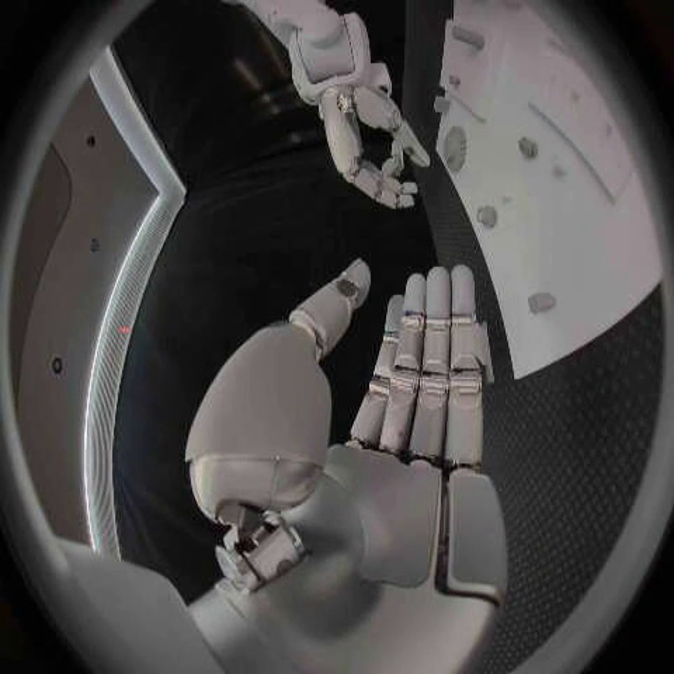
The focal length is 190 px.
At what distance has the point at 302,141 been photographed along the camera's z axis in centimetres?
106.0

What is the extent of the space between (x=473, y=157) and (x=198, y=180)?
72.30 inches

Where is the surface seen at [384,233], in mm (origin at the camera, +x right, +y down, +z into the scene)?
(193, -369, 792)

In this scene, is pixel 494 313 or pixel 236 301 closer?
pixel 494 313

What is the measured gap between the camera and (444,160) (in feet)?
0.93

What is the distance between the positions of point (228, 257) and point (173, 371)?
525 mm

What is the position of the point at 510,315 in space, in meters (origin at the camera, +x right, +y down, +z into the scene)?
(0.198, -0.021, 0.171)

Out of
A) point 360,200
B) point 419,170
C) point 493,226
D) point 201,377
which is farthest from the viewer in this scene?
point 360,200

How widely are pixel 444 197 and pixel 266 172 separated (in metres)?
1.26

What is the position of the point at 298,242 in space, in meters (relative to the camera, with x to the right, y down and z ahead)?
(-0.194, -0.352, 0.829)

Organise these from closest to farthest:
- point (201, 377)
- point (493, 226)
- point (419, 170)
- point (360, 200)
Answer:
point (493, 226), point (419, 170), point (201, 377), point (360, 200)

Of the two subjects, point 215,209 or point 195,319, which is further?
point 215,209

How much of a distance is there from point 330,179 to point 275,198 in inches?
13.05

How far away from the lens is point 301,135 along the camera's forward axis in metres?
1.02

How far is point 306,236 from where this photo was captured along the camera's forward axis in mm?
835

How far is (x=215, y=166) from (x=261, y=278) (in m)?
1.10

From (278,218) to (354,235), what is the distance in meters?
0.42

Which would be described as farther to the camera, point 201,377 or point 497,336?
point 201,377

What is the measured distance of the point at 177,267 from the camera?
887mm

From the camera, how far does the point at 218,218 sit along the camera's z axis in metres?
0.98

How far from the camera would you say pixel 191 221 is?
40.23 inches

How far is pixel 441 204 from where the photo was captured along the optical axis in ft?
1.16

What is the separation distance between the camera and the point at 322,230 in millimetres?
836
